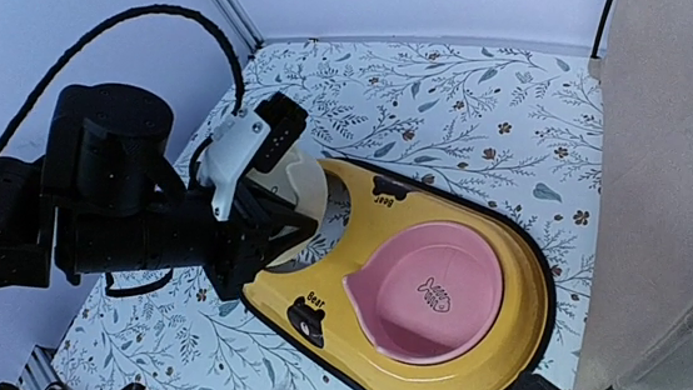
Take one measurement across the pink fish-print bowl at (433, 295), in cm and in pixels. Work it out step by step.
Real span ≈ 12.7 cm
Edge pixels: (362, 328), (497, 260)
Span in pixels = sqrt((497 - 362)^2 + (328 - 260)^2) = 151 px
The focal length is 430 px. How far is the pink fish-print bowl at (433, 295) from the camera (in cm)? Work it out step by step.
Depth = focal length * real span / span in pixels = 430 * 12.7 / 151 = 36.2 cm
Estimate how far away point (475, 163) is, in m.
0.446
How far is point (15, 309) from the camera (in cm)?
56.7
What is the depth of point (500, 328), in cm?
30.1
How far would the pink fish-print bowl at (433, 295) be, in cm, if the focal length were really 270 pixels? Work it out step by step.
Depth = focal length * real span / span in pixels = 270 * 12.7 / 151 = 22.7 cm
